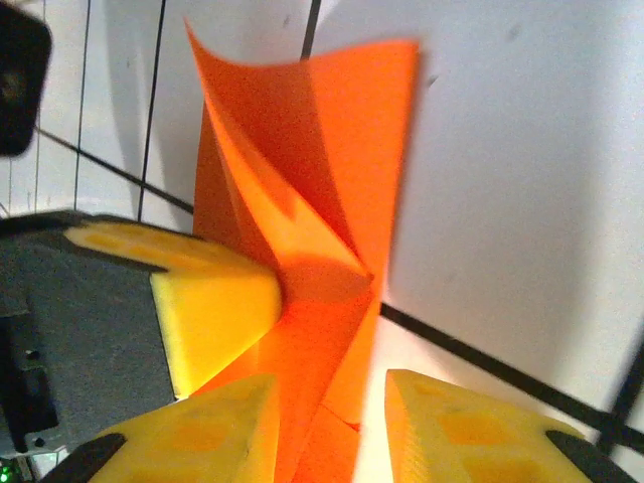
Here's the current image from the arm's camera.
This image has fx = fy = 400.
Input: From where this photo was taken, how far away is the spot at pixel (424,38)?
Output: Roughly 93 mm.
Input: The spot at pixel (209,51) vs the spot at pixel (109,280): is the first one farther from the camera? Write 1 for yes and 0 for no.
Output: 1
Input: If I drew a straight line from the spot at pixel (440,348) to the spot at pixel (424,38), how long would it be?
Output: Roughly 73 mm.
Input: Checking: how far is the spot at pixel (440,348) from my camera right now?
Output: Roughly 94 mm.
